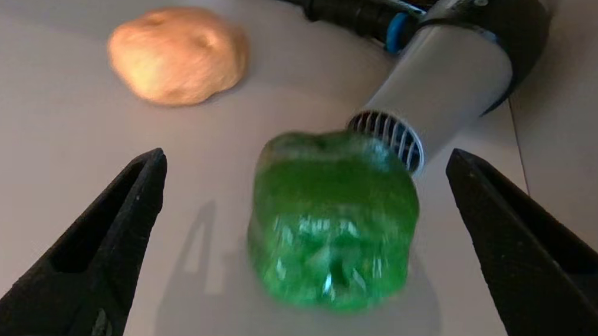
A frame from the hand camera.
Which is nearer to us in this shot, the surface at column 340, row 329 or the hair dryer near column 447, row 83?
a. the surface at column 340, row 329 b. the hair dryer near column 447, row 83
a
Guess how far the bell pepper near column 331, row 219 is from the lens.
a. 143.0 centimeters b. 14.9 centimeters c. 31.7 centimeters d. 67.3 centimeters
b
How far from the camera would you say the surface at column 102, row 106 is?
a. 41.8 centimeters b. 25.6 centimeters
b
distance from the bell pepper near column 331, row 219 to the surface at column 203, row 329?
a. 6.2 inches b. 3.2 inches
b
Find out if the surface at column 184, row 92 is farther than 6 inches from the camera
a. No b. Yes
b
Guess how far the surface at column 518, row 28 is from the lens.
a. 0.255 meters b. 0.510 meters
a
